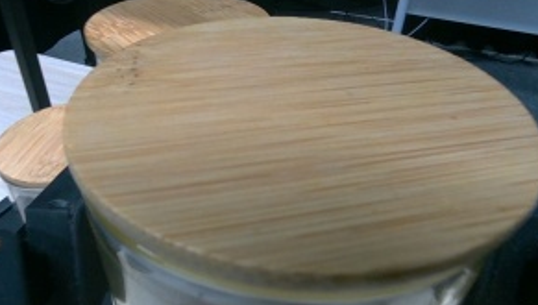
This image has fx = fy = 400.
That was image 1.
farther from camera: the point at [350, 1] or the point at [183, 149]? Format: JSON {"estimate": "point at [350, 1]"}
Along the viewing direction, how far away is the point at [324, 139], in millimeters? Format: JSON {"estimate_mm": 64}
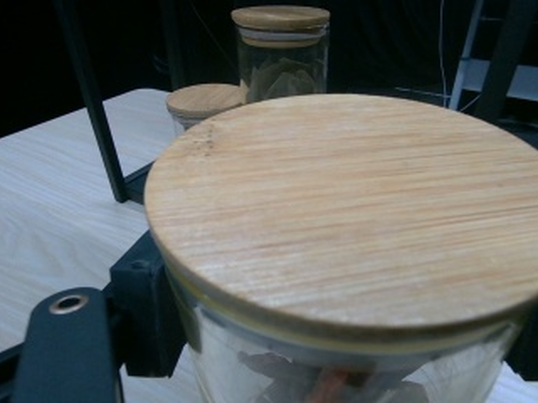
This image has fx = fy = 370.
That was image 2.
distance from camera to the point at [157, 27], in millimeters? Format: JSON {"estimate_mm": 1616}
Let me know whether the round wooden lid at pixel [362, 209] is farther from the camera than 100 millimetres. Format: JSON {"estimate": false}
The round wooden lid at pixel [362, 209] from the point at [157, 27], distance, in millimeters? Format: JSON {"estimate_mm": 1798}
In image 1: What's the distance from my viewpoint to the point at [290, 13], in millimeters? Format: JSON {"estimate_mm": 2250}
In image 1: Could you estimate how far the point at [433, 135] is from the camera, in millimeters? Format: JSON {"estimate_mm": 67}
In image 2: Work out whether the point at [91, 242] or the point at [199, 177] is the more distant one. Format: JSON {"estimate": "point at [91, 242]"}
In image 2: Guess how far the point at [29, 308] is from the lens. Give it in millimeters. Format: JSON {"estimate_mm": 270}
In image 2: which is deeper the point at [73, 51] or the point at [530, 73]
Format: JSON {"estimate": "point at [530, 73]"}
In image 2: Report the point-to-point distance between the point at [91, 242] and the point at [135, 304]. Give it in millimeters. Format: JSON {"estimate_mm": 275}
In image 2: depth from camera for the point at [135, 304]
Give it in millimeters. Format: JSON {"estimate_mm": 79}
